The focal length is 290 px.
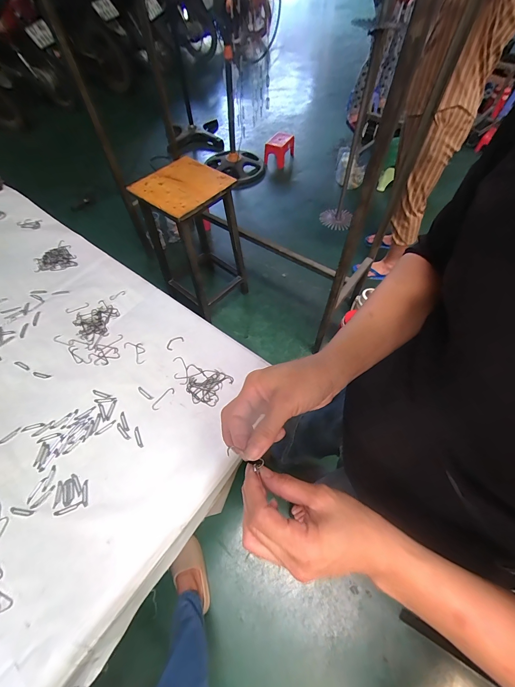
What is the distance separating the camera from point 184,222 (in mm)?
1033

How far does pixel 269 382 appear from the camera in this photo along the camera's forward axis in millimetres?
263

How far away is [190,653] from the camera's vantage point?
68.8cm

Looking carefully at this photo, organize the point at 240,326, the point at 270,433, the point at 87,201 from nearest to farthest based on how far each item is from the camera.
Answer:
the point at 270,433
the point at 240,326
the point at 87,201

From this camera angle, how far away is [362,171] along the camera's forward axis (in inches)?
79.29

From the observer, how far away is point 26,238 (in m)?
0.68

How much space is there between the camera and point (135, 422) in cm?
43.9

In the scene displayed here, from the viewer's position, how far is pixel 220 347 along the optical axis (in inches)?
19.91

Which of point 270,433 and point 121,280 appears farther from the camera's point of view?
point 121,280

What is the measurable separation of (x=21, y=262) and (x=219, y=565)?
1049 millimetres

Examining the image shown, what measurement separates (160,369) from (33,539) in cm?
26.3

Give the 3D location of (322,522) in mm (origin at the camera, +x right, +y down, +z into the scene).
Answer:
(50, 136, 219)

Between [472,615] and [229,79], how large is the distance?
8.003 feet

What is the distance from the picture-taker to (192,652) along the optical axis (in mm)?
693

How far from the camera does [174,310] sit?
22.02 inches

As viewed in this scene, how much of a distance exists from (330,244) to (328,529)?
1774 millimetres

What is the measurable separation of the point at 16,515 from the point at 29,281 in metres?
0.46

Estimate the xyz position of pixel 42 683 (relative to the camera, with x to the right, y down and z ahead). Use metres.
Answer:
(-0.218, 0.344, 0.292)

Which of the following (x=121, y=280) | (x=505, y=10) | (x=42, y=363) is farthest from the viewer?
(x=505, y=10)

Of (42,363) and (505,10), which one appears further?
(505,10)

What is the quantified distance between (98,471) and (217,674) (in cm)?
90.1

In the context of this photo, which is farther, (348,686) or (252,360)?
(348,686)

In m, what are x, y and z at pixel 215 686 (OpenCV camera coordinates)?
(-0.119, 0.983, 0.828)
